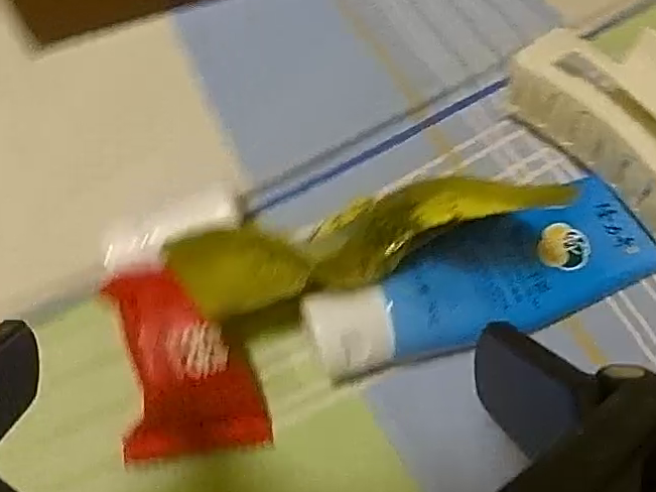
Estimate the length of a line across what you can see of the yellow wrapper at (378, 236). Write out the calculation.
Actual span ≈ 10.9 cm
Endpoints: (182, 283), (574, 191)
Apparent span = sqrt((574 - 182)^2 + (283 - 191)^2) = 403 px
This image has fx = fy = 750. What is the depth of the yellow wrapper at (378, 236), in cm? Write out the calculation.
Distance = focal length * actual span / apparent span = 750 * 10.9 / 403 = 20.3 cm
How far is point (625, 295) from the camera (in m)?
0.229
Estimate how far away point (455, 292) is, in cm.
22.3
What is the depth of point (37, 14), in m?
0.312
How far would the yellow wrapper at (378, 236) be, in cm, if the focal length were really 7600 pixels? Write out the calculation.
Distance = focal length * actual span / apparent span = 7600 * 10.9 / 403 = 205.6 cm
